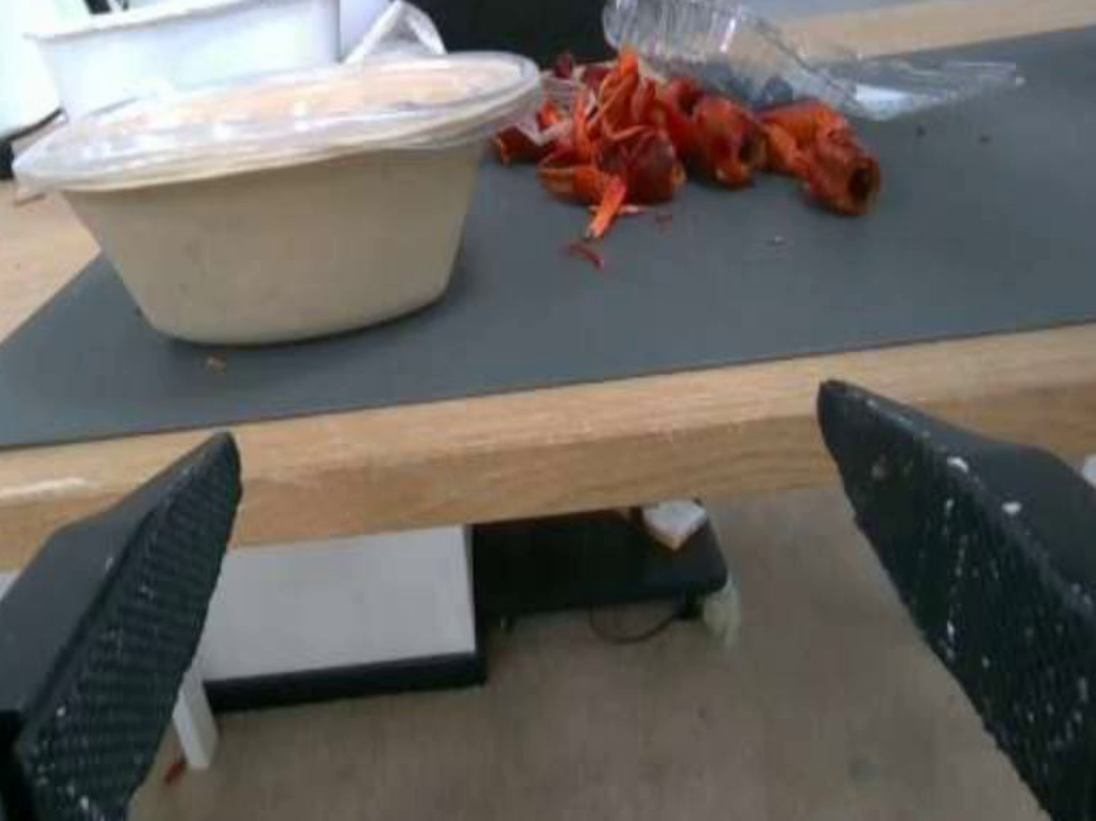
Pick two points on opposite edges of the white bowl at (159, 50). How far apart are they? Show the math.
Physical size ~ 18.9 cm
Edge pixels: (51, 73), (338, 13)
Size in the image = sqrt((338 - 51)**2 + (73 - 13)**2) = 293 px
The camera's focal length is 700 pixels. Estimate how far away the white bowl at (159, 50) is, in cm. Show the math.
Distance = focal length * physical size / size in the image = 700 * 18.9 / 293 = 45.2 cm
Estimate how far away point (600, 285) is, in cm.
28.8
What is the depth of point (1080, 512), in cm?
7.7
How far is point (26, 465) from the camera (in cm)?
24.0
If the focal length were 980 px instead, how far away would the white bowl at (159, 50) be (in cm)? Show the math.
Distance = focal length * physical size / size in the image = 980 * 18.9 / 293 = 63.2 cm
